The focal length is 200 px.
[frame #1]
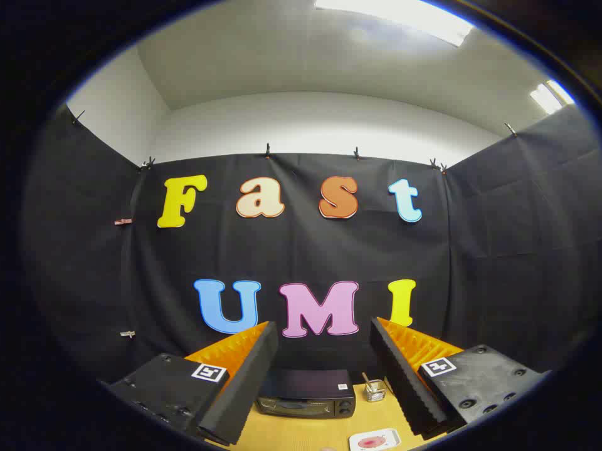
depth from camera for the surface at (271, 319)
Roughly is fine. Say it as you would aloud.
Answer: Seventy-seven centimetres.
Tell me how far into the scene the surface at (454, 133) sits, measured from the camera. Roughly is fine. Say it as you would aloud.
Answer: One hundred thirty-three centimetres.
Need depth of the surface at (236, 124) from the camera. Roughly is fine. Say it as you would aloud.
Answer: One hundred thirty-three centimetres.
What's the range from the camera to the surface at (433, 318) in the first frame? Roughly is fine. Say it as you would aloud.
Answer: Seventy-five centimetres.
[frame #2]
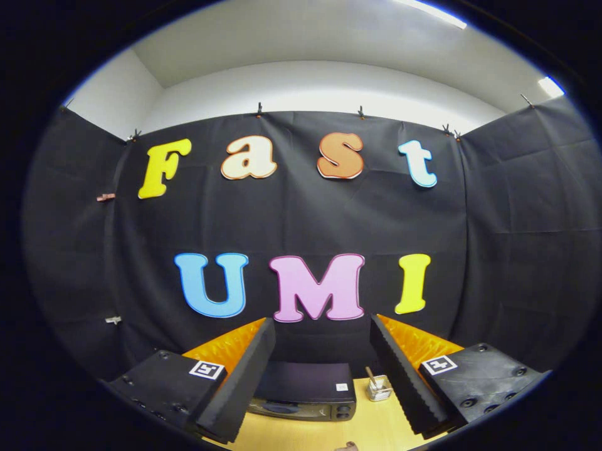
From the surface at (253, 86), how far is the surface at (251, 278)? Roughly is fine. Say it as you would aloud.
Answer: One hundred thirty-five centimetres.
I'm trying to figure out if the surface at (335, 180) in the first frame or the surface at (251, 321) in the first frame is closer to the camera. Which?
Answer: The surface at (251, 321) in the first frame.
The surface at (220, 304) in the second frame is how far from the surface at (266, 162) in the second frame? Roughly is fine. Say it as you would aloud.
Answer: Sixty-six centimetres.
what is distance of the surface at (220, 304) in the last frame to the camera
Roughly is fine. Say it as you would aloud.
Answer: Sixty-nine centimetres.
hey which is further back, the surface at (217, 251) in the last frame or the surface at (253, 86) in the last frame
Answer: The surface at (253, 86) in the last frame.
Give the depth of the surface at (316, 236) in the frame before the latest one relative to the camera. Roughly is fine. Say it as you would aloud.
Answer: Eighty-seven centimetres.
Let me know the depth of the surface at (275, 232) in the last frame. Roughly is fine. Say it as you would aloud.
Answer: Seventy-three centimetres.
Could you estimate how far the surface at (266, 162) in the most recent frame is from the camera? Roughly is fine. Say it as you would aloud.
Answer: Seventy-six centimetres.
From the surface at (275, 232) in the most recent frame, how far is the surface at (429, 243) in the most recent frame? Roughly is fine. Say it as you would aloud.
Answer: Sixty-three centimetres.
